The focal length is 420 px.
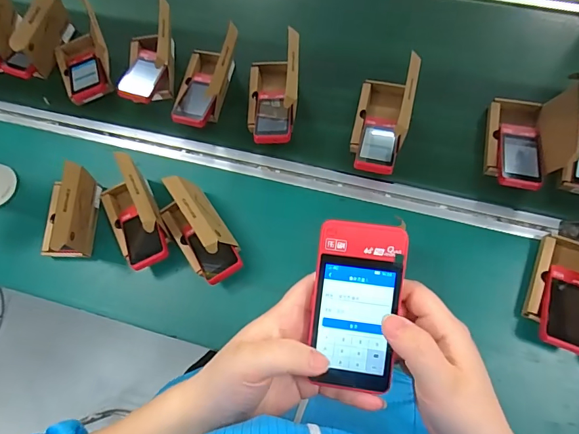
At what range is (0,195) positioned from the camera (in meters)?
0.778

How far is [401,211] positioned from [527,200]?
0.215 m

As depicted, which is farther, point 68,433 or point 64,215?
point 64,215

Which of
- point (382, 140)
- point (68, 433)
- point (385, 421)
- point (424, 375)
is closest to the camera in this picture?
point (424, 375)

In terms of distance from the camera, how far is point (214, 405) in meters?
0.291

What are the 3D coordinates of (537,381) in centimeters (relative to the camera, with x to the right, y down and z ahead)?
(36.0, 23.9, 60.2)

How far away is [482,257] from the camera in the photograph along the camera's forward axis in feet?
2.232

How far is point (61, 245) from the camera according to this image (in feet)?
2.076

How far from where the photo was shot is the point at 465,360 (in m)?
0.272

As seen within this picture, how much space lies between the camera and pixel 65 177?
0.657m

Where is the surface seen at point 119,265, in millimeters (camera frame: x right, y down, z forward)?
(-299, 85, 731)

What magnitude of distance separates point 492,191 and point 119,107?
72.2 cm

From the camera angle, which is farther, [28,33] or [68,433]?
[28,33]

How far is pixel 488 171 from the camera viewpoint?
715mm

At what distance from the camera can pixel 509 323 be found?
63.6 centimetres

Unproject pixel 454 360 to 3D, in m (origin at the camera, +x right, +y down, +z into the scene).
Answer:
(0.108, 0.094, 0.272)

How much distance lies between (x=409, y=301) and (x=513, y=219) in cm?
50.4

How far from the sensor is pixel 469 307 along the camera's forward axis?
2.232ft

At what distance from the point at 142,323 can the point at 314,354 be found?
0.511 meters

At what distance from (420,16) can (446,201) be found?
473 millimetres

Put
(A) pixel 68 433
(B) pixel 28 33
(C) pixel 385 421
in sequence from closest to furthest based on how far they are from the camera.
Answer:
(A) pixel 68 433 → (C) pixel 385 421 → (B) pixel 28 33

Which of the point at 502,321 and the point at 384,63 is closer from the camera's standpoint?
the point at 502,321

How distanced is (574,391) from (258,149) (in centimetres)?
63.5
